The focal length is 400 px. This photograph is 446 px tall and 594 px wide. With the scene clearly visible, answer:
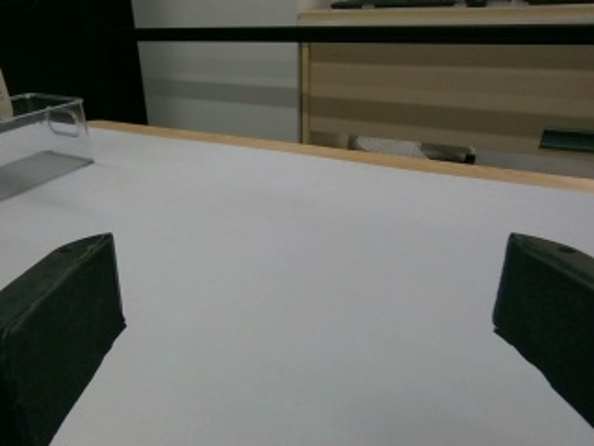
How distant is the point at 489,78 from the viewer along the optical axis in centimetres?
129.9

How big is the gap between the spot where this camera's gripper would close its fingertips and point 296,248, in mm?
189

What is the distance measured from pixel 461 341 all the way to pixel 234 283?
0.451 feet

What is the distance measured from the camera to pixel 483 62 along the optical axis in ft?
4.204

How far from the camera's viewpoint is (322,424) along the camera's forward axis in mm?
177

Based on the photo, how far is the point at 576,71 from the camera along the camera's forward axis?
1.206 metres

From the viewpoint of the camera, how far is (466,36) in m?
0.984

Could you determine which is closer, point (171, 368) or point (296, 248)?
point (171, 368)

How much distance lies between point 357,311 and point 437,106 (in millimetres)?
1319

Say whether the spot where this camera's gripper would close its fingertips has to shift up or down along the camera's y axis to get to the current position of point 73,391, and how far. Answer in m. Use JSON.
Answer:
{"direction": "down", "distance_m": 0.025}

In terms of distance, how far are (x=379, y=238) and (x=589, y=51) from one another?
1.240 metres

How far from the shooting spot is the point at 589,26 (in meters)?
0.896

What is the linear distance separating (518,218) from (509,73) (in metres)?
1.139

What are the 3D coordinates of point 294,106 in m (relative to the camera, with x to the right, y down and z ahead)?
(-0.014, -0.447, 1.558)

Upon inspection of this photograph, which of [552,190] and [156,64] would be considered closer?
[552,190]

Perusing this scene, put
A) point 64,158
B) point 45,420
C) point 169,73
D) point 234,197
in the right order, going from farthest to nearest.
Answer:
point 169,73
point 64,158
point 234,197
point 45,420

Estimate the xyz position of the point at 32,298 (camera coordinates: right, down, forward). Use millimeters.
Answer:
(-44, 12, 63)

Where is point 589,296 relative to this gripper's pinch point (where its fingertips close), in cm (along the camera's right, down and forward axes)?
(5.2, 0.7, -3.6)

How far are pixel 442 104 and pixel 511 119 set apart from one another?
0.705ft

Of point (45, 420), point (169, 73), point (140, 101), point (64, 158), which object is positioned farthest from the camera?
point (169, 73)

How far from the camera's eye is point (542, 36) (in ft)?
3.050

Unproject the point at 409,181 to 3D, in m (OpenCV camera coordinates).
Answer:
(0.111, -0.042, 0.410)

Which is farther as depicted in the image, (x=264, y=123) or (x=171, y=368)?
(x=264, y=123)

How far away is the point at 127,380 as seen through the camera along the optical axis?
7.71 inches

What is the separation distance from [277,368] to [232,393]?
2.5cm

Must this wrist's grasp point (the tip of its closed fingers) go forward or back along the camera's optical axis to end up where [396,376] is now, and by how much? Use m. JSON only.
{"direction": "forward", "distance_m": 0.087}

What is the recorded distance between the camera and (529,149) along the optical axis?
4.459 feet
